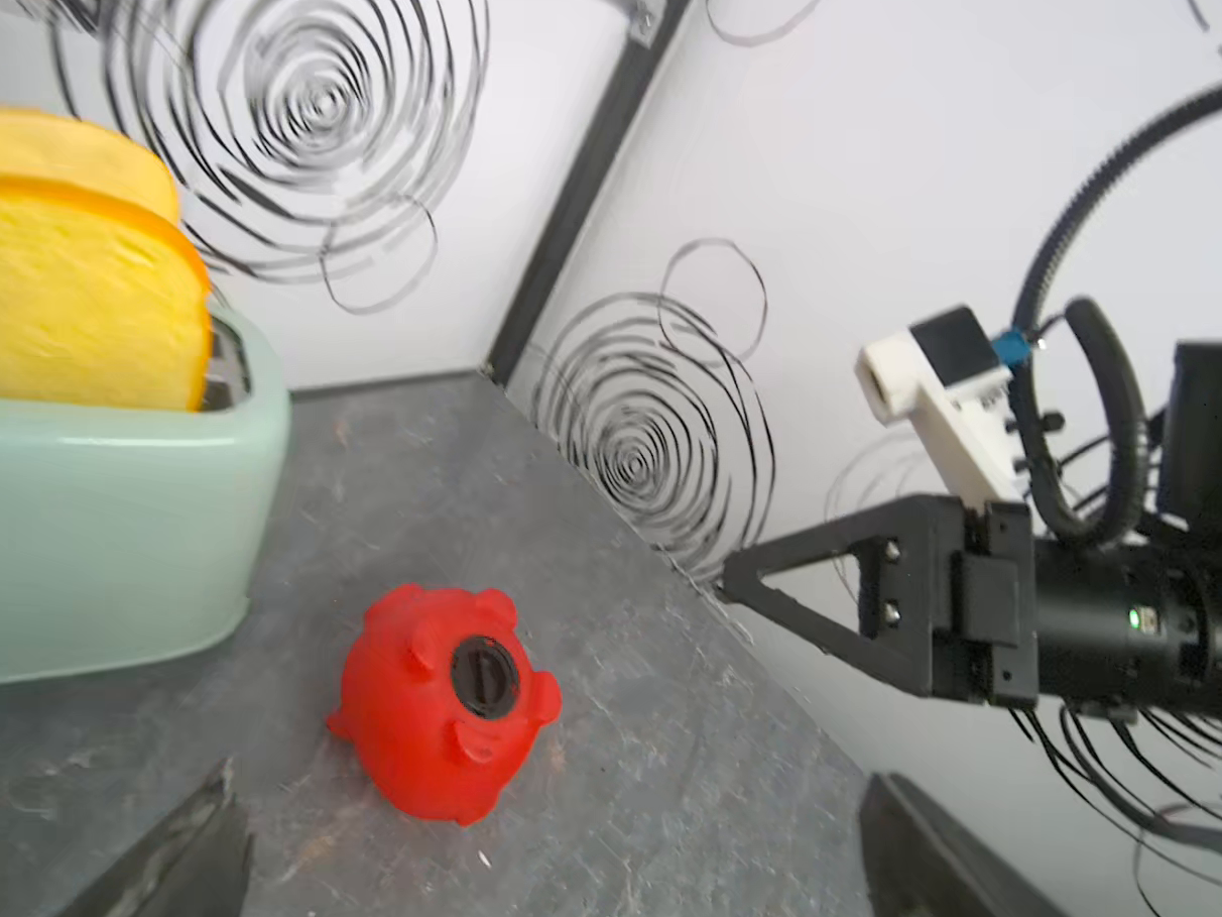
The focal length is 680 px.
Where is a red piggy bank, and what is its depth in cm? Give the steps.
Pixel: (446, 712)
Edge pixels: (360, 637), (526, 755)
Span in the image = √((526 - 360)² + (755 - 637)²) = 204 px
Real span ≈ 10.7 cm
Depth = focal length × real span / span in the image = 680 × 10.7 / 204 = 35.7 cm
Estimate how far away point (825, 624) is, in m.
0.261
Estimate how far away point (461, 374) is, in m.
0.788
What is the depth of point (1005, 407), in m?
0.280
